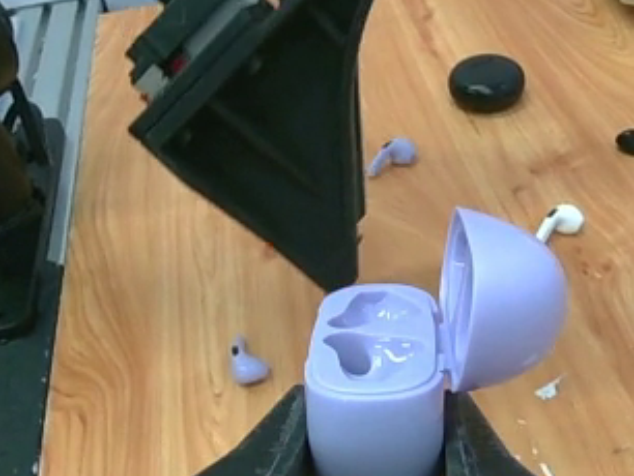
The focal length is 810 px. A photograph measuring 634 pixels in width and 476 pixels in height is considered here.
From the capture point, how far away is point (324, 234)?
26.6 cm

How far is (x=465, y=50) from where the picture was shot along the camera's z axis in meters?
0.578

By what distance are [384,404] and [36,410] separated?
0.320 m

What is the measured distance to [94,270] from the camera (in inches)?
18.12

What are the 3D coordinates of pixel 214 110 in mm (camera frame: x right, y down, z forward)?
(-29, -37, 244)

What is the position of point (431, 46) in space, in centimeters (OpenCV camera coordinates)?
(8.4, -13.8, 59.0)

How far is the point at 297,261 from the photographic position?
0.271m

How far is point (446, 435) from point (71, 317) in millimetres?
349

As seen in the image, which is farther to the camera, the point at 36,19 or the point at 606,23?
the point at 36,19

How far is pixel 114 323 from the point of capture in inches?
16.72

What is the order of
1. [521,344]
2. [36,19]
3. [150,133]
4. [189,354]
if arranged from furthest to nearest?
[36,19], [189,354], [150,133], [521,344]

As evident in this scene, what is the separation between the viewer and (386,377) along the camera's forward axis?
11.2cm

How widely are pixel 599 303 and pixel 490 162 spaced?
130 millimetres

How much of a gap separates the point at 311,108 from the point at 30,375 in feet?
0.767

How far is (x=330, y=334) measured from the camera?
126 millimetres

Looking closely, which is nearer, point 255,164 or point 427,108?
point 255,164

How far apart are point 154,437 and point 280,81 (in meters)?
0.189

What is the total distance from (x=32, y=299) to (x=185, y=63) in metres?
0.231

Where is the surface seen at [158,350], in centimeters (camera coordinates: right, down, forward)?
(-7.7, 5.6, 40.5)

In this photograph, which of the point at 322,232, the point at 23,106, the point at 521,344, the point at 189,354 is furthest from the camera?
the point at 23,106

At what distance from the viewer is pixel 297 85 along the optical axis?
24.7cm

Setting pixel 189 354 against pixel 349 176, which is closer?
pixel 349 176

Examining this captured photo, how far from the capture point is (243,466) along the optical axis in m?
0.104
